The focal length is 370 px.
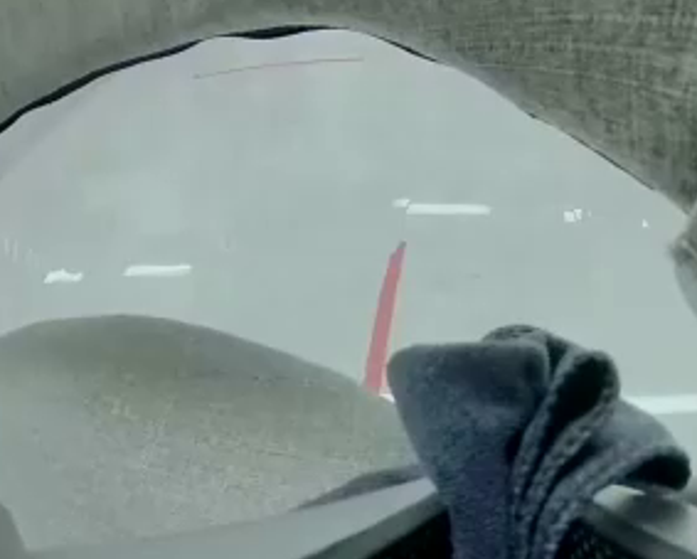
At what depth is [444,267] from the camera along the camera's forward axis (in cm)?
77.4

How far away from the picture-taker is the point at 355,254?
861 millimetres

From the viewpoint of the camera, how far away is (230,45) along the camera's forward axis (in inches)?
89.17

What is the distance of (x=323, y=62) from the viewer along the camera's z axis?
5.613 feet

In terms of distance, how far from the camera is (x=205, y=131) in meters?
1.433

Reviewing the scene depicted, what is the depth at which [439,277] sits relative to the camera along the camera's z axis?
2.500 feet

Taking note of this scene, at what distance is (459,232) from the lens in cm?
82.4

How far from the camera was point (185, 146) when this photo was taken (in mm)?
1397
